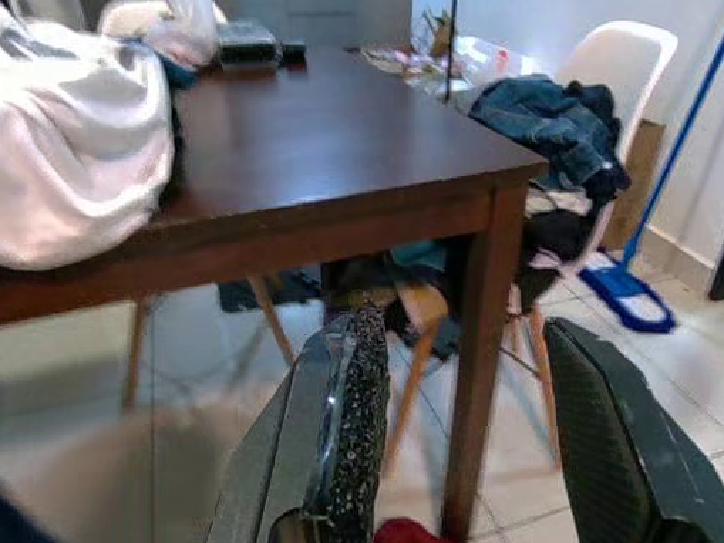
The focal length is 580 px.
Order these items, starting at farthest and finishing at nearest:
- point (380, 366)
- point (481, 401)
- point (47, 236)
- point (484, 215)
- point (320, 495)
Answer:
point (481, 401) > point (484, 215) > point (47, 236) > point (380, 366) > point (320, 495)

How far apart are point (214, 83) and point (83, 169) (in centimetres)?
44.9

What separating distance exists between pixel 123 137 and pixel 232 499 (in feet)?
1.350

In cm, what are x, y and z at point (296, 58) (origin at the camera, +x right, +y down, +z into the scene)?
(-10.5, -34.4, 94.5)

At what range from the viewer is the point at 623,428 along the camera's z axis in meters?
0.074

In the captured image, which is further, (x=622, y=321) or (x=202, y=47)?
(x=622, y=321)

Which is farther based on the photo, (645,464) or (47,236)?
(47,236)

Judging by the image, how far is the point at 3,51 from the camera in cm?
43.8

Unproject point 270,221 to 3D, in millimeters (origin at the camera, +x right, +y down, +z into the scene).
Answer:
(-73, -41, 477)

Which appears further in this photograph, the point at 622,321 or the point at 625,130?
the point at 622,321

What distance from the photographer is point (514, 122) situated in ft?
2.803

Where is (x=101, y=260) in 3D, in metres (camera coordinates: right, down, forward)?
(-0.189, -0.008, 0.436)

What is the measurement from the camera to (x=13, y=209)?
39.0 cm

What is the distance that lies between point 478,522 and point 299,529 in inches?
39.97

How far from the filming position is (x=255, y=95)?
0.775 m

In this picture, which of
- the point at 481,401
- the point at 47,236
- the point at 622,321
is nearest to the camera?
the point at 47,236

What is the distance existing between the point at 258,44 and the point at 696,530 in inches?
36.97

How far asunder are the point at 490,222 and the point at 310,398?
0.522 m

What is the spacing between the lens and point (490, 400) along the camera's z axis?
0.749 m

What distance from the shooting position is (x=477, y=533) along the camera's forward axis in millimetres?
963

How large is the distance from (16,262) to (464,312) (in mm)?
463

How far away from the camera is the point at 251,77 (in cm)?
84.2

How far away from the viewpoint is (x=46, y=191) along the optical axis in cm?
39.4
